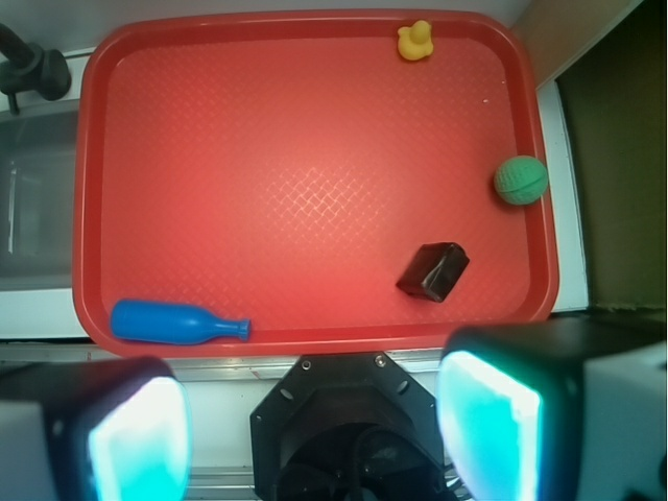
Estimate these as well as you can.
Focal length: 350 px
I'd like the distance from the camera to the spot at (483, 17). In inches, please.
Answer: 12.0 in
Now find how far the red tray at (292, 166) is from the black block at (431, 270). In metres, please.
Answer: 0.146 m
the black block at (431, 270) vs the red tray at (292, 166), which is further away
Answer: The red tray
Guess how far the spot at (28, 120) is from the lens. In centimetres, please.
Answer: 30.6 cm
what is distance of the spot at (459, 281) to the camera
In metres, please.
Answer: 0.294 m
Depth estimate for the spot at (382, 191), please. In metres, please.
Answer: 0.300 m
